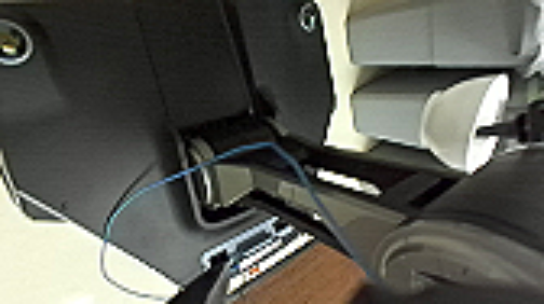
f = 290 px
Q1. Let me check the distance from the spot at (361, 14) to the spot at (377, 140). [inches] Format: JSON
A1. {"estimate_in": 22.5}

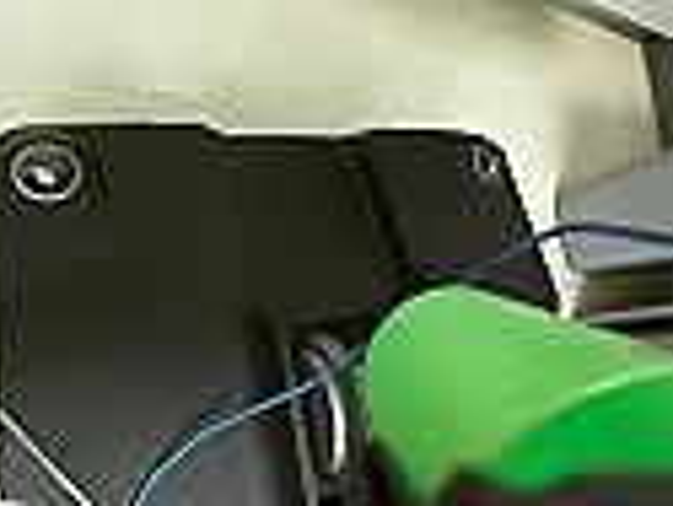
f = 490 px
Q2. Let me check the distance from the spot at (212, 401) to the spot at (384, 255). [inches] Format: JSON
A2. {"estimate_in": 10.6}

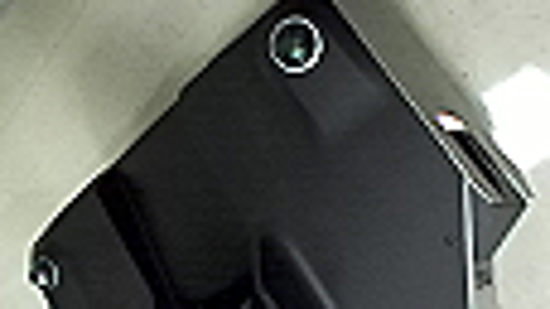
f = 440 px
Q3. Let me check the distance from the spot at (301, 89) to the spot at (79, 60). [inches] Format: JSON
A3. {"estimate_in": 26.0}

